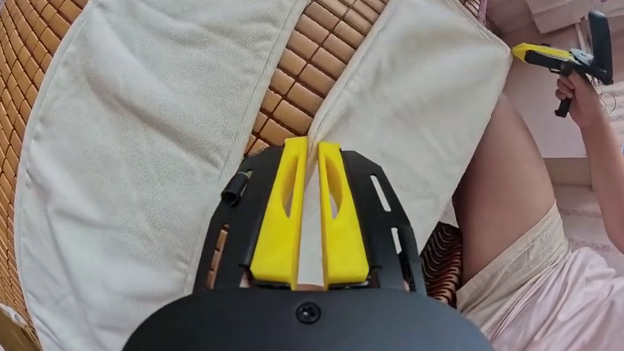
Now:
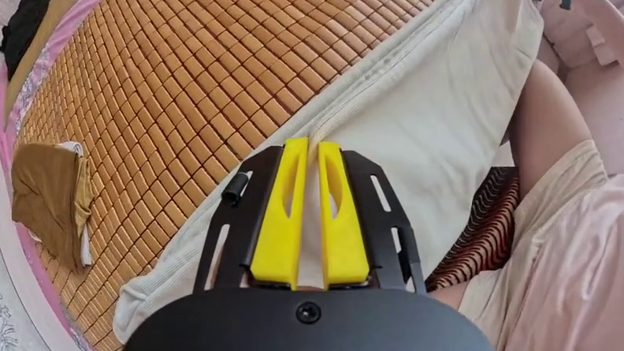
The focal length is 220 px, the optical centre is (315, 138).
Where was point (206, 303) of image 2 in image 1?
on the gripper
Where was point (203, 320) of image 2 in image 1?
on the gripper
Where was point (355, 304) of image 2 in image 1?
on the gripper
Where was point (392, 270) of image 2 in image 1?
on the gripper
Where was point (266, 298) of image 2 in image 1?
on the gripper
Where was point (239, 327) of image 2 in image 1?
on the gripper
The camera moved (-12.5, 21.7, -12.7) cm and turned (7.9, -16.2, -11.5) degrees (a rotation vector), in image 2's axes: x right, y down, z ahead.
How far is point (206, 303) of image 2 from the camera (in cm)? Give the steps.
Match in image 1: it moves with the camera, so can't triangulate
Depth ≈ 4.5 cm
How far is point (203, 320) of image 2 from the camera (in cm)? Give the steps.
Match in image 1: it moves with the camera, so can't triangulate
Depth ≈ 4.1 cm
